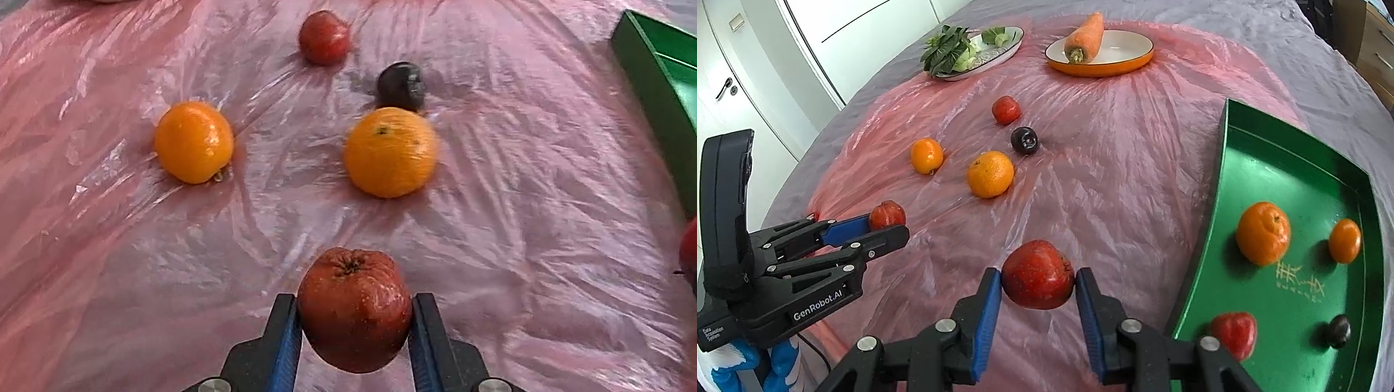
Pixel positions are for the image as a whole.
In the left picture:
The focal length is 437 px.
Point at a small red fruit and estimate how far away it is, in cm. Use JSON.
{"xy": [324, 37], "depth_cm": 25.2}
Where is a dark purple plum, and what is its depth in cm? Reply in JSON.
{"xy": [400, 83], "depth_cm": 23.7}
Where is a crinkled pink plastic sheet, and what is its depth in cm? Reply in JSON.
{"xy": [65, 141], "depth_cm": 20.8}
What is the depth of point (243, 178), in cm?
21.1
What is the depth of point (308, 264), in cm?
18.6
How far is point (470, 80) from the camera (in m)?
0.255
